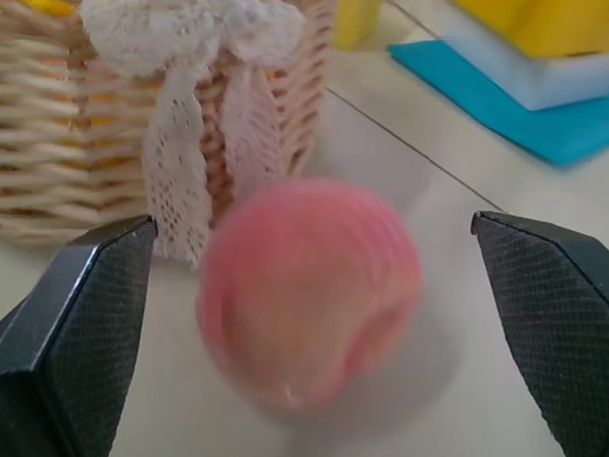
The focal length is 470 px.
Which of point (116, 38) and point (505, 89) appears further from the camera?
point (505, 89)

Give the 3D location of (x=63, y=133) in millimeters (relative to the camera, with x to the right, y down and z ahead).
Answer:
(-73, -29, 135)

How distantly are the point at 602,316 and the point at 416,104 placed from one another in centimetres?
24.7

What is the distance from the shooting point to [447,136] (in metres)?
0.273

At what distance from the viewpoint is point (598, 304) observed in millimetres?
68

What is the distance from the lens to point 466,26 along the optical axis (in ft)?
1.073

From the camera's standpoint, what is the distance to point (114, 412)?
0.074 m

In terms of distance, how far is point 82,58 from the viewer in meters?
0.119

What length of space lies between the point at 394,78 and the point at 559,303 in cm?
26.8

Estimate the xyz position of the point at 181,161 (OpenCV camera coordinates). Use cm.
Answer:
(-3.8, -2.1, 14.2)

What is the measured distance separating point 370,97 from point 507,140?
8.4cm

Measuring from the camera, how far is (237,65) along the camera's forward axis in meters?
0.139

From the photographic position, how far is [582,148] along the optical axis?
0.282m

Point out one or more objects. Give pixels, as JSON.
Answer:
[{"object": "pink-red peach", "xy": [309, 290]}]

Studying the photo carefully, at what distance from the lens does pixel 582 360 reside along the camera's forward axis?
0.071 meters

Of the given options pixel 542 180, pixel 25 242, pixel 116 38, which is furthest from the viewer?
pixel 542 180

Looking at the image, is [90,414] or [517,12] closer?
[90,414]

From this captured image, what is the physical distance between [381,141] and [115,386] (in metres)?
0.214
